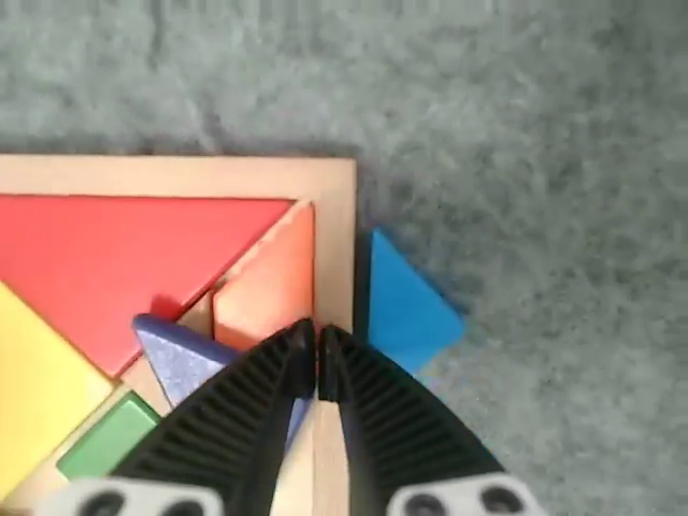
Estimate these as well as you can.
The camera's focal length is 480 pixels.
Question: Does the gap between the lens and the orange triangle at (x=274, y=284) exceed 30 centimeters?
Answer: No.

Question: So how far is pixel (x=302, y=99) from the orange triangle at (x=274, y=284) in cm?
Answer: Approximately 4.6 centimeters.

Question: Please compute the straight-line distance between the purple triangle at (x=177, y=360) and pixel (x=254, y=438). I need it in cm.
Answer: Approximately 4.1 centimeters.

